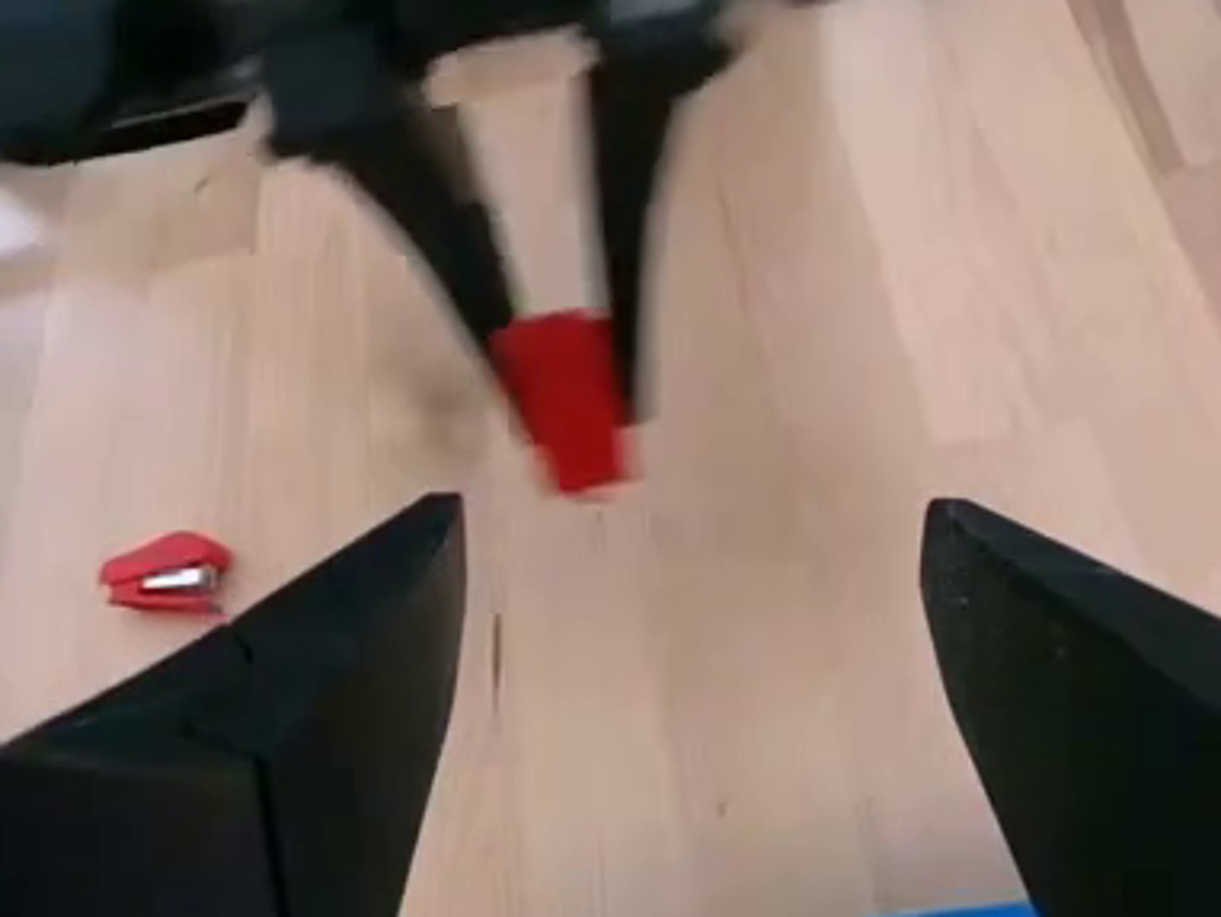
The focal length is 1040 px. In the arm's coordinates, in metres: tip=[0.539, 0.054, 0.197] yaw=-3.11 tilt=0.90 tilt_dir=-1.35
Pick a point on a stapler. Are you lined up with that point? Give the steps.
Stapler: pixel (164, 567)
Spot straight below the gripper: (819, 797)
Offset right in the image: about -0.205 m
Offset up in the image: about 0.075 m
Image right, in the arm's axes = (cos(yaw), sin(yaw)) = (cos(-3.11), sin(-3.11)) = (-1.000, -0.032)
Image up, in the arm's axes = (-sin(yaw), cos(yaw)) = (0.032, -1.000)
Move = offset right * image right + offset up * image up = -0.205 * (-1.000, -0.032) + 0.075 * (0.032, -1.000) = (0.207, -0.068) m
New position = tip + move = (0.539, 0.054) + (0.207, -0.068) = (0.746, -0.014) m
Distance to move = sqrt(0.207^2 + (-0.068)^2) = 0.218 m
Lined up (within 0.02 m)? 0.218 >= 0.02, so no
